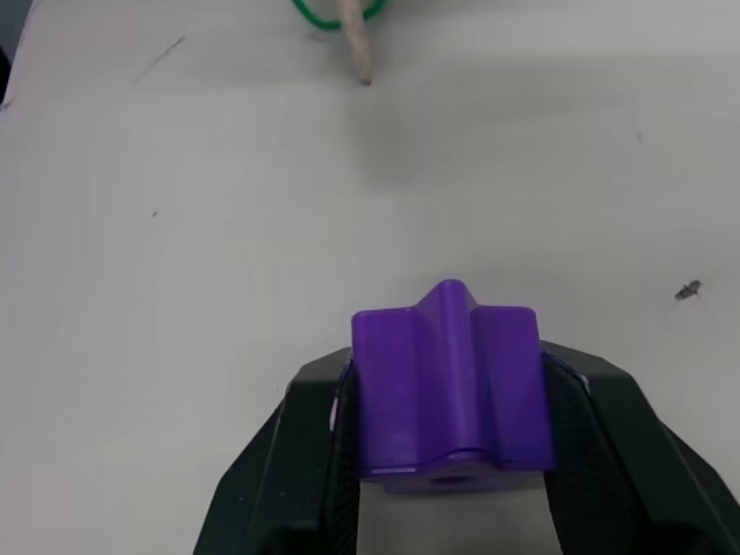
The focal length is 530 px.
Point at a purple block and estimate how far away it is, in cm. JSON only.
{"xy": [453, 414], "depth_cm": 7.5}
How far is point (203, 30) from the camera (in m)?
0.155
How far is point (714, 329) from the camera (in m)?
0.112
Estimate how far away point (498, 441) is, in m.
0.078
